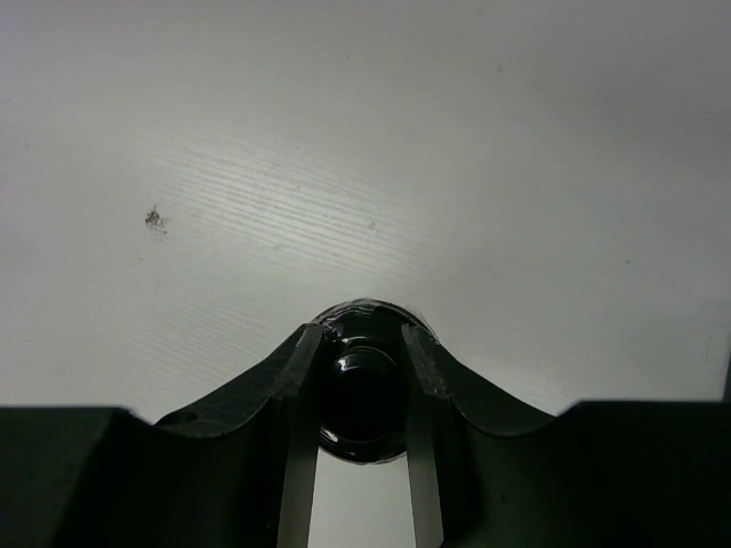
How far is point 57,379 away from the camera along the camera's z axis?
277 mm

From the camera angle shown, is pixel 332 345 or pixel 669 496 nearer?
pixel 669 496

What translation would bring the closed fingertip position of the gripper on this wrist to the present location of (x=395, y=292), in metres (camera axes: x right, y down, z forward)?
(0.020, -0.009, 0.120)

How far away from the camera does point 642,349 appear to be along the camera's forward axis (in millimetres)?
252

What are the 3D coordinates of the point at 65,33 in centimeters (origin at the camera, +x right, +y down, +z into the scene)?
(-21.2, -17.1, 31.8)

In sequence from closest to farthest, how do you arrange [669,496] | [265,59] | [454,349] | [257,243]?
[669,496] → [454,349] → [257,243] → [265,59]

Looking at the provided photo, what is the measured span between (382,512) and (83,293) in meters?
0.226

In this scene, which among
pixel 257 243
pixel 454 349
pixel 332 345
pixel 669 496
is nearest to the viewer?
pixel 669 496

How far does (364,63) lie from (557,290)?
0.189 m

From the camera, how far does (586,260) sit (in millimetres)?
262

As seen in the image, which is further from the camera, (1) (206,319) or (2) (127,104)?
(2) (127,104)

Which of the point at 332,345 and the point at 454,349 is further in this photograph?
the point at 454,349

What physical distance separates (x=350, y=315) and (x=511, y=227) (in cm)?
16.6

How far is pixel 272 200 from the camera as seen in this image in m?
0.284

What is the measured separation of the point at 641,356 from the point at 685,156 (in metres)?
0.124

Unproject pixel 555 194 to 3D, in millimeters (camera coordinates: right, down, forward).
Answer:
(117, -47, 270)

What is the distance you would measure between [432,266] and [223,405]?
0.205m

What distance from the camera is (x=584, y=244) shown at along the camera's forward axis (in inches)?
10.39

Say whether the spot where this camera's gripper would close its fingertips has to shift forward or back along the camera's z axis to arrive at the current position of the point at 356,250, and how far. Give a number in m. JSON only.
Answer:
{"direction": "forward", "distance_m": 0.126}

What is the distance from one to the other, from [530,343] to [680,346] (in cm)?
8.3

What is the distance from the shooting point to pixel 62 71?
1.028ft

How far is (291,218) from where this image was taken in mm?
281

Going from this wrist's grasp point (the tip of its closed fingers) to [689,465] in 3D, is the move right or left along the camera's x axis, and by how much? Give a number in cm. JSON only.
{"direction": "right", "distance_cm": 2.2}

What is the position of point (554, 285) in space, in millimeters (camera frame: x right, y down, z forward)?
(113, 8, 262)

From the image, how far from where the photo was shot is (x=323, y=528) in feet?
0.287

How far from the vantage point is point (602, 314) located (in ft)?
0.842

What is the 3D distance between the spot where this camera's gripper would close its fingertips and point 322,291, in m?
0.126
